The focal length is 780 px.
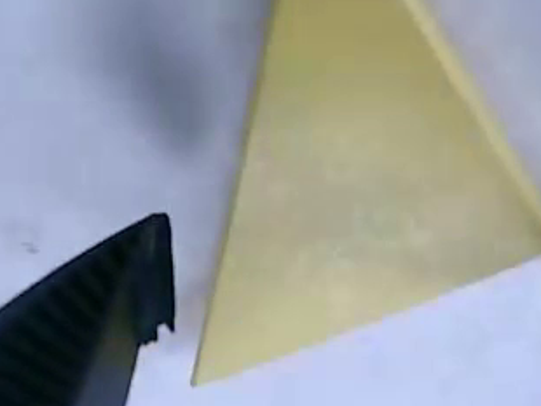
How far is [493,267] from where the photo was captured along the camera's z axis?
143 mm

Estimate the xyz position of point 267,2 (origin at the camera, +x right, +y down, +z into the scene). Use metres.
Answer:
(0.000, -0.032, 0.122)

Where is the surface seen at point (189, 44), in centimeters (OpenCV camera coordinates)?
(-1.3, -2.6, 12.8)

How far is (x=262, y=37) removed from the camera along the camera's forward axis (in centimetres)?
12.6

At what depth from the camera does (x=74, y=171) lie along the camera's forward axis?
14.5 cm

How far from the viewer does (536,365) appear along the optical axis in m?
0.154

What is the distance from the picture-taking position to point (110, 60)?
0.132 meters

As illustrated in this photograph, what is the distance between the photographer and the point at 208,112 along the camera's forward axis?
0.135 meters

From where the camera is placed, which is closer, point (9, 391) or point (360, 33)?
point (9, 391)

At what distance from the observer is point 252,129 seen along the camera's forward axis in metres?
0.134

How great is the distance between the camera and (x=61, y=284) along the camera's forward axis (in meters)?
0.111

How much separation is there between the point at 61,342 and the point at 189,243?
52 millimetres

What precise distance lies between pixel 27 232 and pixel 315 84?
6.8cm

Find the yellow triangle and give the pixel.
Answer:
(370, 155)

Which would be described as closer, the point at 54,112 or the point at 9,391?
the point at 9,391

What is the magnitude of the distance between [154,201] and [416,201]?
0.047 meters

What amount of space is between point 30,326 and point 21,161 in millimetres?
51
